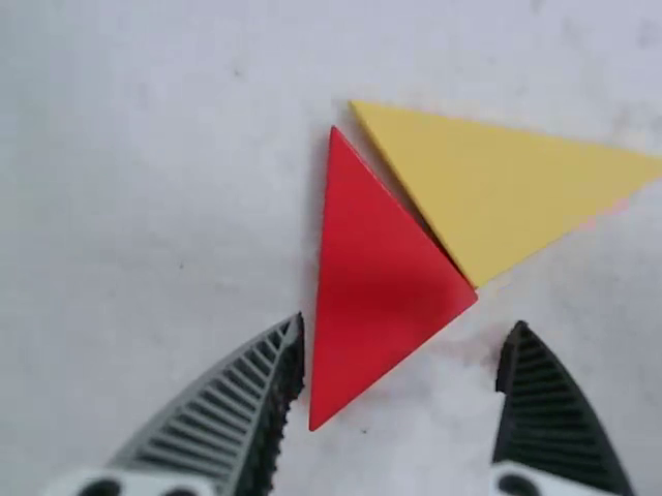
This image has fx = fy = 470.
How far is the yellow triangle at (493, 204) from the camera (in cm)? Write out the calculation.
Physical size ≈ 4.5 cm
Edge pixels: (478, 286), (508, 128)
Size in the image = √((508 − 478)² + (286 − 128)²) = 161 px
Depth = focal length × physical size ÷ size in the image = 470 × 4.5 ÷ 161 = 13.1 cm
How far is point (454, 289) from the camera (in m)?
0.136
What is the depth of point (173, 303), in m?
0.150
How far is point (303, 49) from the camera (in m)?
0.139
